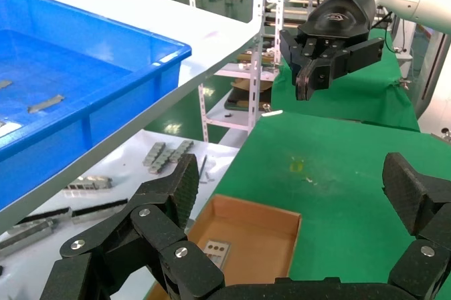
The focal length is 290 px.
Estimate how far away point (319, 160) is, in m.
0.78
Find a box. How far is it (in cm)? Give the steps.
Pixel: (253, 236)
Endpoints: (190, 231), (291, 256)
Span in pixels = √((291 - 190)² + (256 - 231)²) = 104 px
Actual span ≈ 19.0 cm
Depth = focal length × actual span / span in pixels = 290 × 19.0 / 104 = 53.0 cm
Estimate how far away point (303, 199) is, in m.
0.66
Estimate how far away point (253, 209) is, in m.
0.56
